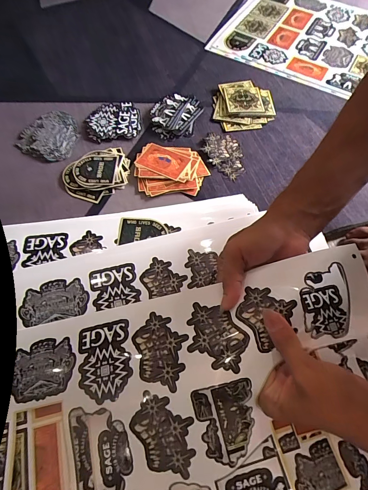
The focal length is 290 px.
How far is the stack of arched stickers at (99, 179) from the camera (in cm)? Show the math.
Edges: (67, 193), (126, 156)
Real size ~ 11.1 cm
Size in the image = sqrt((126 - 67)**2 + (193 - 156)**2) = 70 px
Distance = focal length * real size / size in the image = 290 * 11.1 / 70 = 46.0 cm
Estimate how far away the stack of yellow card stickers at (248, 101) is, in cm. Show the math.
Edges: (212, 106), (274, 106)
Real size ~ 11.6 cm
Size in the image = 274 - 212 = 62 px
Distance = focal length * real size / size in the image = 290 * 11.6 / 62 = 54.3 cm
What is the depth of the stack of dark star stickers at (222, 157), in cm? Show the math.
Edges: (204, 137), (244, 171)
Real size ~ 8.8 cm
Size in the image = sqrt((244 - 204)**2 + (171 - 137)**2) = 52 px
Distance = focal length * real size / size in the image = 290 * 8.8 / 52 = 49.1 cm
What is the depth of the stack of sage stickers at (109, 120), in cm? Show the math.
Edges: (83, 122), (142, 122)
Real size ~ 10.4 cm
Size in the image = 142 - 83 = 59 px
Distance = focal length * real size / size in the image = 290 * 10.4 / 59 = 51.1 cm
